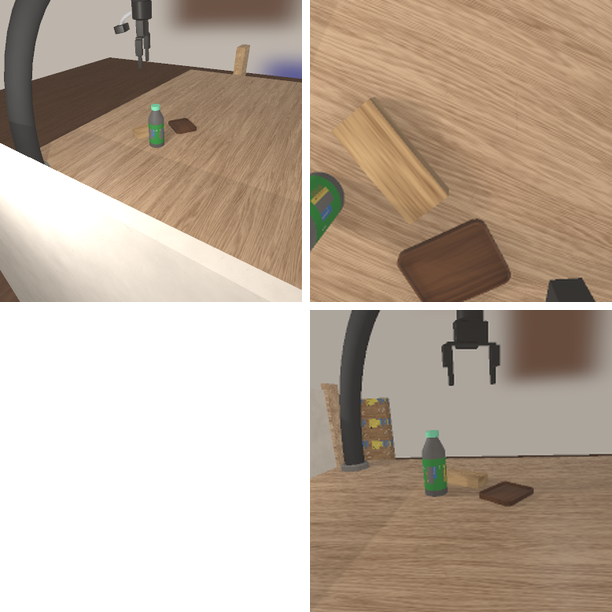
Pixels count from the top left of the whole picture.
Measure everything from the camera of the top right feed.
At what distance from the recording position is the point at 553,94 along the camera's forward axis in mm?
353

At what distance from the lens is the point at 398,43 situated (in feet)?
1.109

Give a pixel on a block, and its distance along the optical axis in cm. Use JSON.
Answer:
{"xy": [391, 161], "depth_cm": 33.6}

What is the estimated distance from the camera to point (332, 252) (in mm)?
384

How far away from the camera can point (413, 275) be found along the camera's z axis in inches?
15.32

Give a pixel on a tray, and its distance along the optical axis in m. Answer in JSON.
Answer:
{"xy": [454, 266], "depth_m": 0.388}

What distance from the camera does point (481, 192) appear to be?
37.3cm

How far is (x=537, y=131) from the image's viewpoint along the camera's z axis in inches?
14.21

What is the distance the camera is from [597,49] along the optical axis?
34.4 cm
